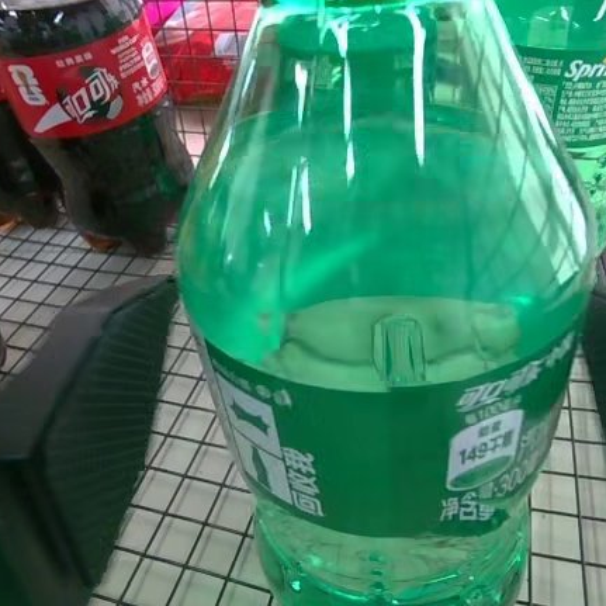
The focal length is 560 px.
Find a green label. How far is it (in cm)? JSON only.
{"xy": [423, 459], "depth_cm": 7.2}
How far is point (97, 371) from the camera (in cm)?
6.7
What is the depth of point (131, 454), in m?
0.075
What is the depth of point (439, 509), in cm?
8.0
